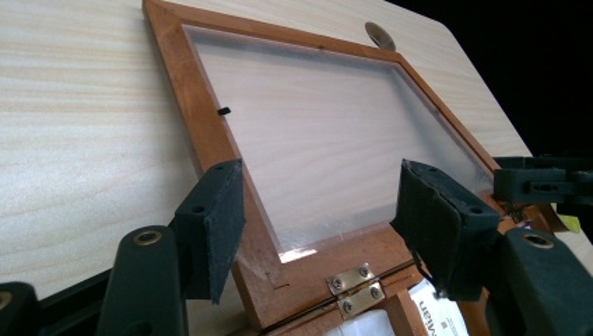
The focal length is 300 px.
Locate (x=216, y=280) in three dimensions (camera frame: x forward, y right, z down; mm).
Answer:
(72, -19, 27)

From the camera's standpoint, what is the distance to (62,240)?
120 millimetres

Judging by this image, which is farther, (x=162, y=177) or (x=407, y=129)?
(x=407, y=129)

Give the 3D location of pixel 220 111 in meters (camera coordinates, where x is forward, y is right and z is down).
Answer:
(0.149, -0.037, -0.028)

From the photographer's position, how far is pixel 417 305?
0.502 feet

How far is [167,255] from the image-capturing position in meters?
0.060

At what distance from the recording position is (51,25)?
0.517 ft

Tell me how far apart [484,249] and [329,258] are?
6.7 centimetres

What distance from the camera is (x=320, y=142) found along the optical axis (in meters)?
0.225

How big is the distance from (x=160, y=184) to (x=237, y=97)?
0.265 feet

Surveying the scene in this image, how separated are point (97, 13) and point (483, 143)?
413 mm

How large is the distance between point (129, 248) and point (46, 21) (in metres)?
0.164

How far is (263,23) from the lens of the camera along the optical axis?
229mm

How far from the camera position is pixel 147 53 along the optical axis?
0.181 m

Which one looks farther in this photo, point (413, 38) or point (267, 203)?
point (413, 38)

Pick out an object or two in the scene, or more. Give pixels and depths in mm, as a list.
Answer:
- brass hinge [353,287]: 120 mm

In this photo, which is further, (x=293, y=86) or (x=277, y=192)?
(x=293, y=86)

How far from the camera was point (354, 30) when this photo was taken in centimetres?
34.0
